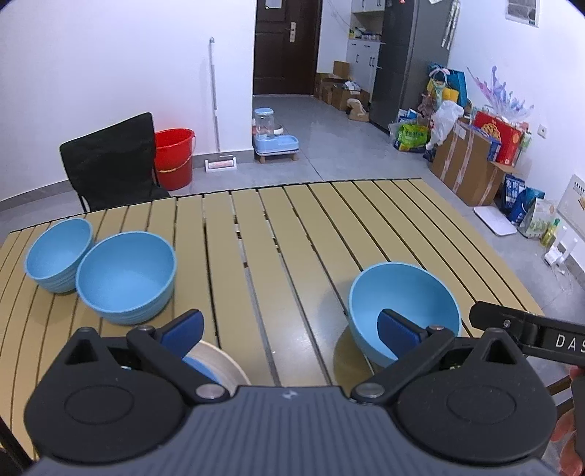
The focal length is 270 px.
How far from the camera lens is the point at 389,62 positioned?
2118 mm

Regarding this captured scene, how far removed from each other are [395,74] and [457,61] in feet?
2.243

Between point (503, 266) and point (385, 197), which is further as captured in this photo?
point (385, 197)

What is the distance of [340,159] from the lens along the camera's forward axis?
6.184 feet

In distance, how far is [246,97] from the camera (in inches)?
56.25

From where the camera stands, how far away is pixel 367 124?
2.651 meters

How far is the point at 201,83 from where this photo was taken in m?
1.301

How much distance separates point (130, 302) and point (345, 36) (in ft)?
13.821

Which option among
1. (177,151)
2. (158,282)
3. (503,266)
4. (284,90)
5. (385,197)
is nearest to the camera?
(158,282)

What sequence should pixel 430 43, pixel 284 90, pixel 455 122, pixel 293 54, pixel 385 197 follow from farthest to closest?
pixel 284 90 > pixel 293 54 > pixel 430 43 > pixel 455 122 > pixel 385 197

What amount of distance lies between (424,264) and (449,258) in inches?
2.66

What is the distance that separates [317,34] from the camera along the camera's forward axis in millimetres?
2954

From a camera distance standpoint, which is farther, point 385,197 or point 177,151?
point 177,151

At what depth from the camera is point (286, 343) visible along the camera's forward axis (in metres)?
0.324

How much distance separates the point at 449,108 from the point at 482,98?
2.012ft

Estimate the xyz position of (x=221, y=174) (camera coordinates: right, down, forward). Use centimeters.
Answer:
(-44.9, -43.9, 160.0)

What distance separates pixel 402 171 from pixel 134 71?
1.910m

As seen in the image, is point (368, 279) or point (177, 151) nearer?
point (368, 279)

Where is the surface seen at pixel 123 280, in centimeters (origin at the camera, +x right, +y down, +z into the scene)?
(-26.0, 5.3, 35.3)

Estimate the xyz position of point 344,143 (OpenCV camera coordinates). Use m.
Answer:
(0.417, -0.853, 2.146)

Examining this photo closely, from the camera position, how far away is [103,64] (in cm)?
101.0

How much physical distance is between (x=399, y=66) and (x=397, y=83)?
0.171 meters

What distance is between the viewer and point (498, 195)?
1666 mm
